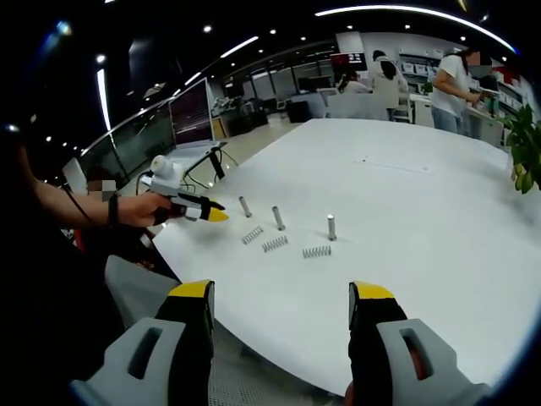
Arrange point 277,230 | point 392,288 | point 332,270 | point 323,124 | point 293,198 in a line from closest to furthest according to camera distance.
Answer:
1. point 392,288
2. point 332,270
3. point 277,230
4. point 293,198
5. point 323,124

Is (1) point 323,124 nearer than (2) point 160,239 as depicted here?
No

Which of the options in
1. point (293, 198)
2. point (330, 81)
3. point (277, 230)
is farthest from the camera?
point (330, 81)

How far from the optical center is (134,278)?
22.0cm

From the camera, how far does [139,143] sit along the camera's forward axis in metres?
4.124

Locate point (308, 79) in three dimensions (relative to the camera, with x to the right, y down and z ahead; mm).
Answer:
(924, -3722, 4230)

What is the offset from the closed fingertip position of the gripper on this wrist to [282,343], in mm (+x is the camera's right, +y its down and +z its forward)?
(4, 133, 74)

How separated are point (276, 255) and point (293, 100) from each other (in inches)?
194.64

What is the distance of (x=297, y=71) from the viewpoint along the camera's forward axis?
4.157m

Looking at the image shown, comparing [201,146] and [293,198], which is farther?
[201,146]

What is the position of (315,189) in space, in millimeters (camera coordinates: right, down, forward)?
(103, -48, 470)

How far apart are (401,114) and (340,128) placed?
82.28 inches

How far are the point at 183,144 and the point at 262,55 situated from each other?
18.044 ft

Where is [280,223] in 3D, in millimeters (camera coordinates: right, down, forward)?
(6, 35, 375)

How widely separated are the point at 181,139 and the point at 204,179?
235.4cm

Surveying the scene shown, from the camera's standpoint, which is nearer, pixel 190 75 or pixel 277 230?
pixel 277 230

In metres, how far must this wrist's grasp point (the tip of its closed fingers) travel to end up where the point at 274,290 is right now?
0.169

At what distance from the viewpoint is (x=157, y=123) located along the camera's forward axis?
4310mm

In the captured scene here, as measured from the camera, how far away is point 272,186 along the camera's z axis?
0.537 meters

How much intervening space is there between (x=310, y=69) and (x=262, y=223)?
5471 mm

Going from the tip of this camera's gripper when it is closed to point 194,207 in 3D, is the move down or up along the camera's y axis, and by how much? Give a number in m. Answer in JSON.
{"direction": "up", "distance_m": 0.060}

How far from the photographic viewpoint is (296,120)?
4.333 meters

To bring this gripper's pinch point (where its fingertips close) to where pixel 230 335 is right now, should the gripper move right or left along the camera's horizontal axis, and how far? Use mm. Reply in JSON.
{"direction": "left", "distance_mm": 79}

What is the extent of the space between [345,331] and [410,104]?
3051mm

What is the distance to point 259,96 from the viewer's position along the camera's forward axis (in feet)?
15.948

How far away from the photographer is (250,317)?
243 mm

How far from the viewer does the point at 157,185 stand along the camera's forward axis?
29.1 cm
